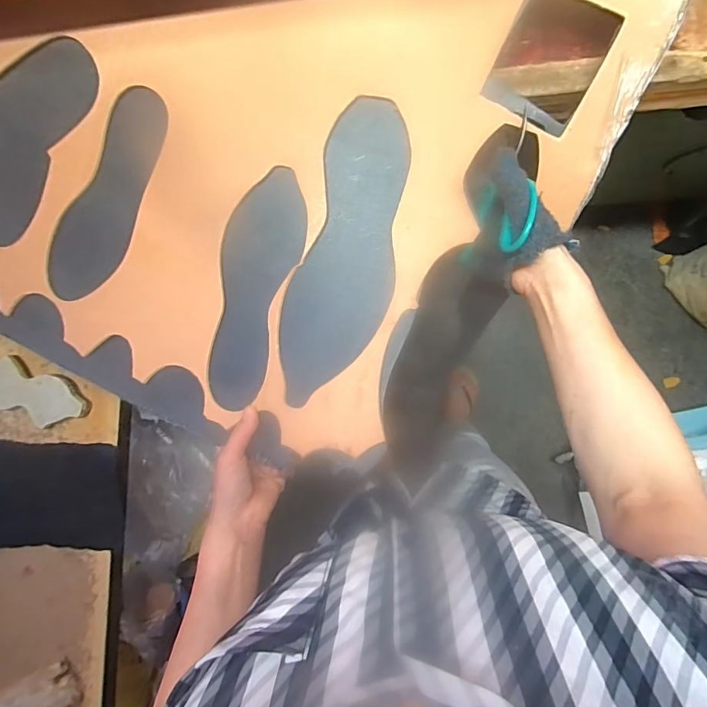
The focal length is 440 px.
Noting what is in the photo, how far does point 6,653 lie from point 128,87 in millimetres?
895

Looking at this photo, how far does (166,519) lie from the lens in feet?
3.54

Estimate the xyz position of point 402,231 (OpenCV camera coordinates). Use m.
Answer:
(0.048, -0.119, 0.418)

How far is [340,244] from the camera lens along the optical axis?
1.429ft

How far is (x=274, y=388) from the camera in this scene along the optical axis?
43.5 centimetres

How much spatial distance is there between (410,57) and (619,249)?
1144mm

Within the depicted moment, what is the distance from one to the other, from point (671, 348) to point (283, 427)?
1344 millimetres

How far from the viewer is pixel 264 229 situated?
451 millimetres

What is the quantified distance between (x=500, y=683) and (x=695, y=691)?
0.252 ft

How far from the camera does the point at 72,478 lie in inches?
28.67

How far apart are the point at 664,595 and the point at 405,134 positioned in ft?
1.33

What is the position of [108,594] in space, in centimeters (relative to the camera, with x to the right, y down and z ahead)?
(-38.0, 37.4, 71.2)

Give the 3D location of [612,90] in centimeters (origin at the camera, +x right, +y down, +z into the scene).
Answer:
(24.3, -24.6, 39.1)

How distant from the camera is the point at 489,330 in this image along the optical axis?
4.166 ft

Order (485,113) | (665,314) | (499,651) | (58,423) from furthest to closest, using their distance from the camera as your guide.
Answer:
(665,314)
(58,423)
(485,113)
(499,651)

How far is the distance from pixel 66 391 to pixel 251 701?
61.3 cm

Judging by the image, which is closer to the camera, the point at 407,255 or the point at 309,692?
the point at 309,692

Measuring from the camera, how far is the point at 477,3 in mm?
404

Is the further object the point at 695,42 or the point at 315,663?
the point at 695,42

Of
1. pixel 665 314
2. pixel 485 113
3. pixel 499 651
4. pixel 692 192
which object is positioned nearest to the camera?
pixel 499 651

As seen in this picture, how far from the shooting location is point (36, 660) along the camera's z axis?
755 millimetres

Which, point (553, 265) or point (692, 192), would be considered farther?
point (692, 192)

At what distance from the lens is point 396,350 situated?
0.41 meters
